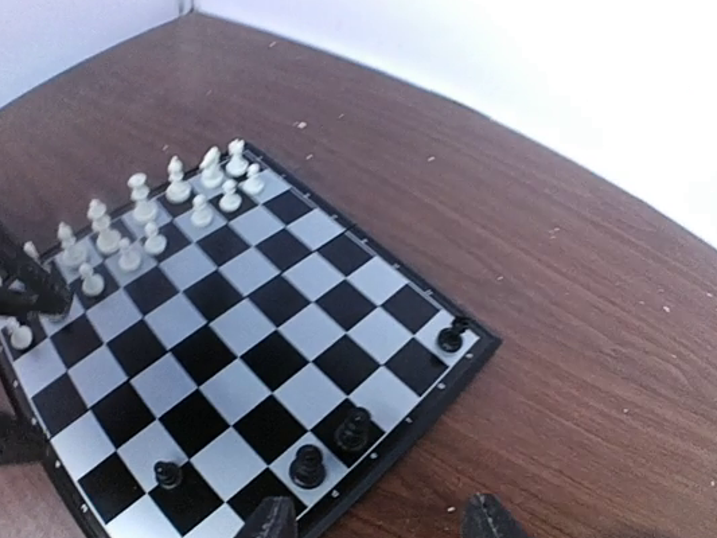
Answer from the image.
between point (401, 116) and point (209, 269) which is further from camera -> point (401, 116)
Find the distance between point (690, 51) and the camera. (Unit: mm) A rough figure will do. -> 364
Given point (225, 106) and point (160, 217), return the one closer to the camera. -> point (160, 217)
